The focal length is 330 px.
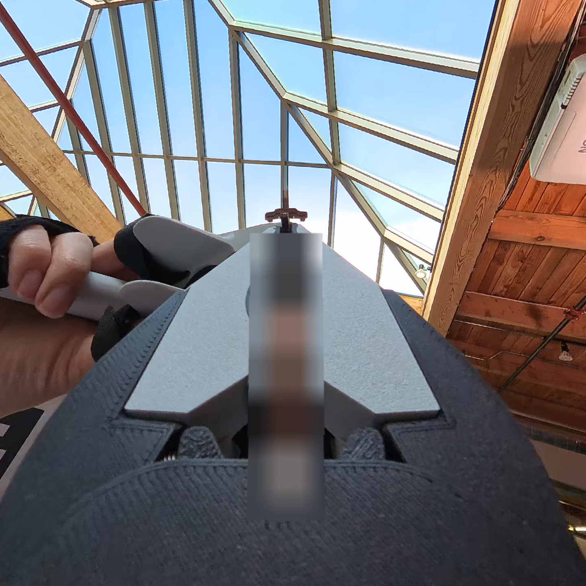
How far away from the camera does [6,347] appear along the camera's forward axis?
17.0 centimetres

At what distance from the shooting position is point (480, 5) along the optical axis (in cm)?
230.8

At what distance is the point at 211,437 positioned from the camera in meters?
0.06

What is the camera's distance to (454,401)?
69mm

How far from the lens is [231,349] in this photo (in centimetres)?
7.9

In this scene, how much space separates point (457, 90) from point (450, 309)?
2.08 m

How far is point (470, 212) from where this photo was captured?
87.71 inches

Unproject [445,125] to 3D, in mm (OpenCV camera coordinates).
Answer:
(1590, -1769, 3242)

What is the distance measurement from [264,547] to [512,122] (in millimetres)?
2203

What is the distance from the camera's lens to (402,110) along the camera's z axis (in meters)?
3.47

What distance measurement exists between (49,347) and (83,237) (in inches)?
2.36

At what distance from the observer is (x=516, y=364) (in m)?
4.45

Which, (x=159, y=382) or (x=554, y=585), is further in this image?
(x=159, y=382)

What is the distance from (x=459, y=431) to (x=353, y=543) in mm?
29

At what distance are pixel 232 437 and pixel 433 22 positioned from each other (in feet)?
12.16

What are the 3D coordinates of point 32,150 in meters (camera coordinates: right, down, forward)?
(-3.123, -1.732, 3.726)

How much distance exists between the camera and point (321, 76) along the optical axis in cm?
398.4

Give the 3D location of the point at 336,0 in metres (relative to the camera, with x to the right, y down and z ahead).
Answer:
(0.454, -3.067, 3.091)

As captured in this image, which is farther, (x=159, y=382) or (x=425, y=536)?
(x=159, y=382)

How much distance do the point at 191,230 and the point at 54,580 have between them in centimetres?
13.9
